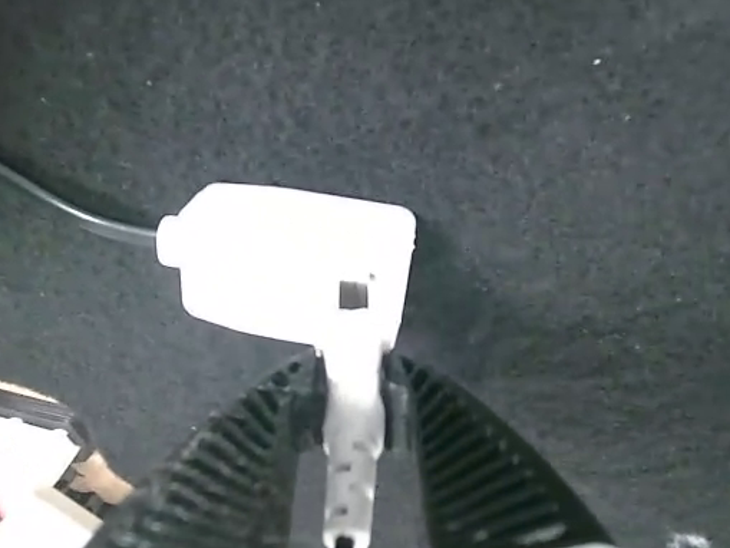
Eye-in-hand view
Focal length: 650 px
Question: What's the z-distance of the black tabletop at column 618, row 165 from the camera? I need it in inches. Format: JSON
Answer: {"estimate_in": 5.0}

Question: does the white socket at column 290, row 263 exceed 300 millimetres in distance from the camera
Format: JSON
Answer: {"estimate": false}

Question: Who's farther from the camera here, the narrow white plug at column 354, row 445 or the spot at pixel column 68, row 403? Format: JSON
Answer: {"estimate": "spot at pixel column 68, row 403"}

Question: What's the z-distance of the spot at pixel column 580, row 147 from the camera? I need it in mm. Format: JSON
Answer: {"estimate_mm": 125}

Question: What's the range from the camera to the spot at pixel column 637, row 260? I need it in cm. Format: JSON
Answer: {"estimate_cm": 13.6}

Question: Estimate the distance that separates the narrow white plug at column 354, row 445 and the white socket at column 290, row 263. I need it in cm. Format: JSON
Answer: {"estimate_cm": 4.0}

